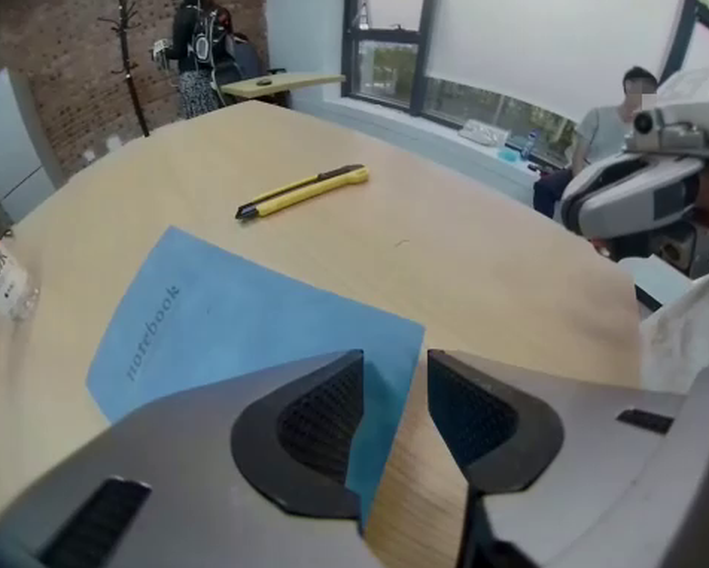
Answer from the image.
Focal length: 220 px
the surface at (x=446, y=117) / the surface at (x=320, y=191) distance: 1984 millimeters
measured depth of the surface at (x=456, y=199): 243 millimeters
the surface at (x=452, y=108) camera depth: 1424 millimeters
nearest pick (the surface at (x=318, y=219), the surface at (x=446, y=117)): the surface at (x=318, y=219)
